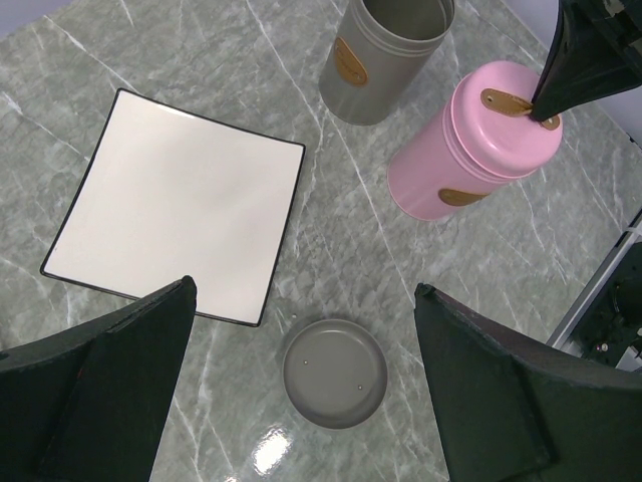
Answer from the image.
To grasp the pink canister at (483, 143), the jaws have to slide right.
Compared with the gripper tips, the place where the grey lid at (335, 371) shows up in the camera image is lower.
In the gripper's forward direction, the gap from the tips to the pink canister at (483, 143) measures 21 cm.
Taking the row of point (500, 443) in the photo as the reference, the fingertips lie above it.
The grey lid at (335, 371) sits 30 cm from the gripper's fingertips.
